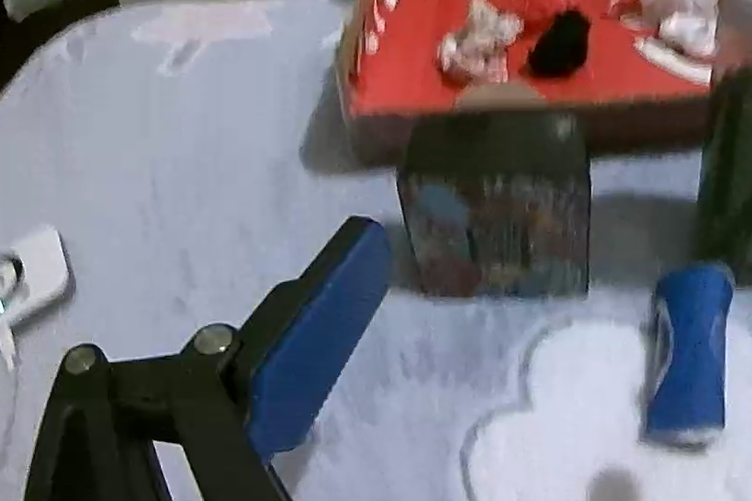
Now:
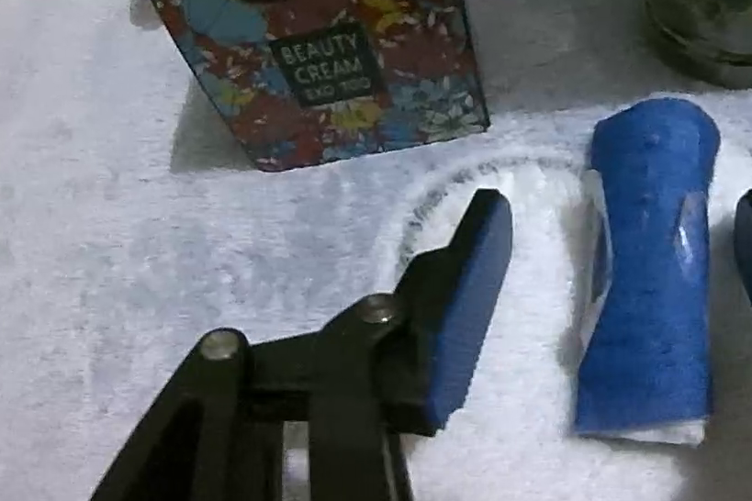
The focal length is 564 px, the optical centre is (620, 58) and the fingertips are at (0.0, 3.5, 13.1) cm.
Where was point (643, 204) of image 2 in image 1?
[691, 321]
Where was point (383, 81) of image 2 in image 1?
[529, 256]
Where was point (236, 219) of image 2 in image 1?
[409, 327]
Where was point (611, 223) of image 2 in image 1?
[672, 324]
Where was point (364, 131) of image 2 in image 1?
[507, 283]
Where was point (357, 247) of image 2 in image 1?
[496, 353]
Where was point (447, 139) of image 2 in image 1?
[558, 297]
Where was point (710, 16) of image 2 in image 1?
[735, 239]
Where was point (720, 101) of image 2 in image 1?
[738, 288]
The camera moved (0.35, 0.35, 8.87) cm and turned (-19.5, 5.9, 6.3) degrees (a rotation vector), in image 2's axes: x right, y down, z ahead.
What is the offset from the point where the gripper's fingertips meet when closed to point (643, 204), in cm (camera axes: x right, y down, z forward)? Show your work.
Same point in image 1: (691, 321)
Lens distortion: too large to triangulate
Depth ≈ 11.2 cm
Right of the camera = (x − centre x) × depth / focal length = (643 − 620) × 11.2 / 564 = 0.5 cm
Down from the camera = (y − centre y) × depth / focal length = (204 − 58) × 11.2 / 564 = 2.9 cm
Offset = (right, down, depth) − fingertips = (0.5, 2.9, 11.2) − (0.0, 3.5, 13.1) = (0.5, -0.6, -1.9) cm
Would the fingertips close on that exact spot? yes
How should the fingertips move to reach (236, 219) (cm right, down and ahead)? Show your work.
Same point in image 1: (409, 327)
Lens distortion: too large to triangulate
Depth ≈ 11.4 cm
Right of the camera ≈ -9.7 cm
Down from the camera ≈ 4.1 cm
Offset = (right, down, depth) − fingertips = (-9.7, 4.1, 11.4) − (0.0, 3.5, 13.1) = (-9.7, 0.6, -1.7) cm
Would the fingertips close on that exact spot? no
